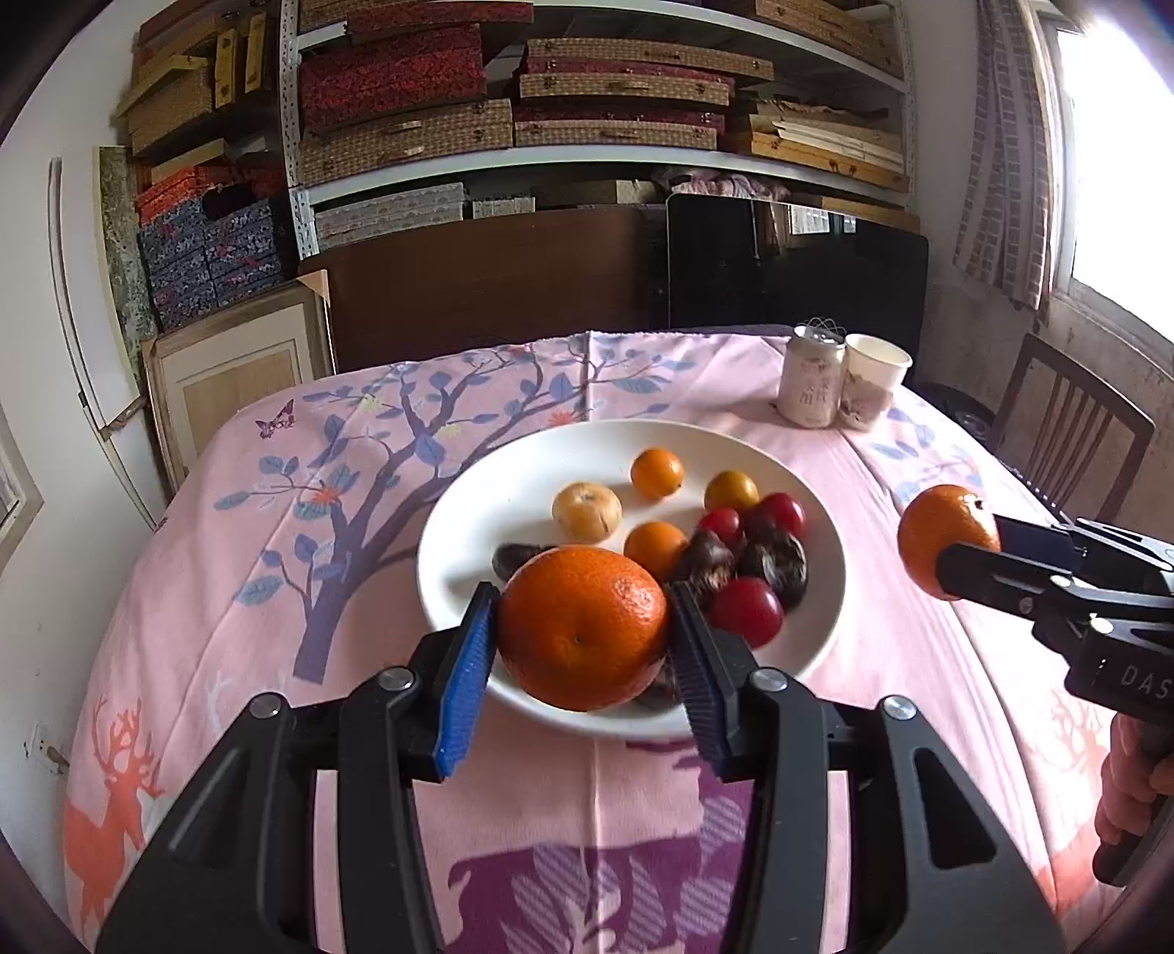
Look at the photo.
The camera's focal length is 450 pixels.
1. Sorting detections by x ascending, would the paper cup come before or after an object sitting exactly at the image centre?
after
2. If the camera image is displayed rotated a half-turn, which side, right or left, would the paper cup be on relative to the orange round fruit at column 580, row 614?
left
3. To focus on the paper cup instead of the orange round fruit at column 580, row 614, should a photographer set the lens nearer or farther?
farther
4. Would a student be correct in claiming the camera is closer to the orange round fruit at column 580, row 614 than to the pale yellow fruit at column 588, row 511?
yes
